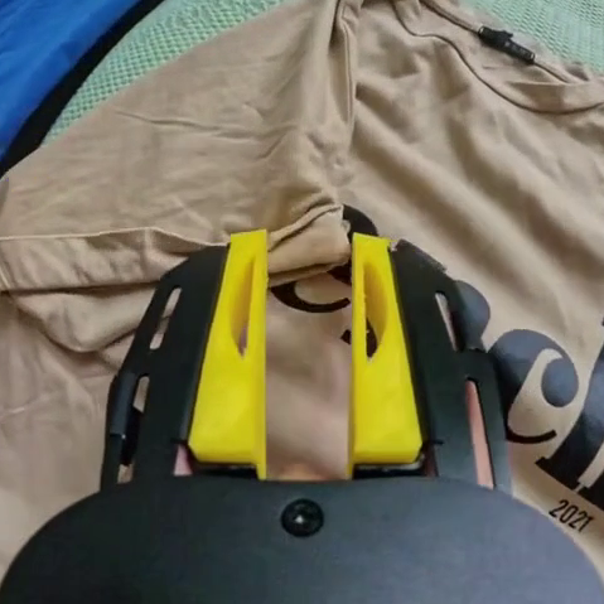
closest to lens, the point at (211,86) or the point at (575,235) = point at (575,235)
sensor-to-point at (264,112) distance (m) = 0.16
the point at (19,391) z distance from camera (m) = 0.18
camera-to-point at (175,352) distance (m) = 0.08
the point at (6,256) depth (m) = 0.16
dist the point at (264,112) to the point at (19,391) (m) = 0.22
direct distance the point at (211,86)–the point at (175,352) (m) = 0.16
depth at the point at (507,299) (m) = 0.15
